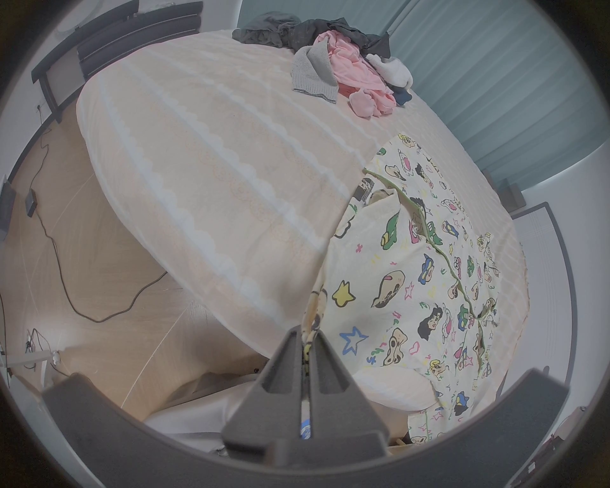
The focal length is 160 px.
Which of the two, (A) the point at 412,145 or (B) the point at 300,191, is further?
(A) the point at 412,145

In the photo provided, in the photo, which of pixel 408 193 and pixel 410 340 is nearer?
pixel 410 340

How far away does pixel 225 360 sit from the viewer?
0.43 m

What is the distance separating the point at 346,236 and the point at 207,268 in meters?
0.13

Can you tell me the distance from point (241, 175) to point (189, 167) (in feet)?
0.18

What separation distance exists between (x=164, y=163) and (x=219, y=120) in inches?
3.40

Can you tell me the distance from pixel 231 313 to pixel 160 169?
169 mm

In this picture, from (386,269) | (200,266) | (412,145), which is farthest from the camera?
(412,145)

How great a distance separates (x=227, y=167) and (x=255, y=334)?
0.580 ft

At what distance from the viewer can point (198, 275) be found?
0.14 metres

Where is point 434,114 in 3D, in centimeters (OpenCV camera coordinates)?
(81.2, -81.6, 68.6)

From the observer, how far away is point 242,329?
164mm

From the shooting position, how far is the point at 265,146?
17.3cm

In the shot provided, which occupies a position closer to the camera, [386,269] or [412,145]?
[386,269]

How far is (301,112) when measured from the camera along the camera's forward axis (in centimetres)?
21.4

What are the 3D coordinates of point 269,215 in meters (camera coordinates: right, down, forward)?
(-0.033, -0.027, 0.153)

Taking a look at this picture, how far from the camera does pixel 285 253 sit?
149mm

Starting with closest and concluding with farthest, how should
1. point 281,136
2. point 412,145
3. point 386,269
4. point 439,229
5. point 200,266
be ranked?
point 200,266
point 386,269
point 281,136
point 439,229
point 412,145

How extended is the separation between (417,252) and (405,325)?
9.2cm

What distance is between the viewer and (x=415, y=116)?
44.2 centimetres

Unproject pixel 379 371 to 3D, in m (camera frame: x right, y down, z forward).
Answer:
(0.089, 0.151, 0.154)

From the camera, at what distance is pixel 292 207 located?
16.2 centimetres

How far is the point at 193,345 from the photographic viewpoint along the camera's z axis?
410 mm
